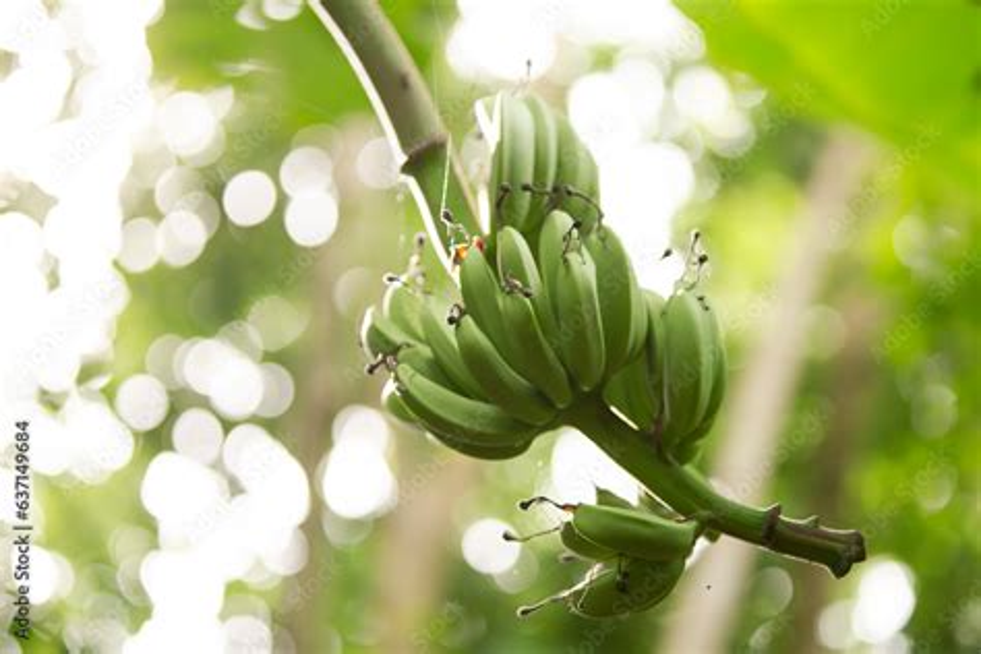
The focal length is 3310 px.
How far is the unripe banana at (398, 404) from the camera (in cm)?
259.4
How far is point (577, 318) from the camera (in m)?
2.503
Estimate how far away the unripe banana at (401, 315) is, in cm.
261.6
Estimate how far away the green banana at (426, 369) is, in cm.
257.6
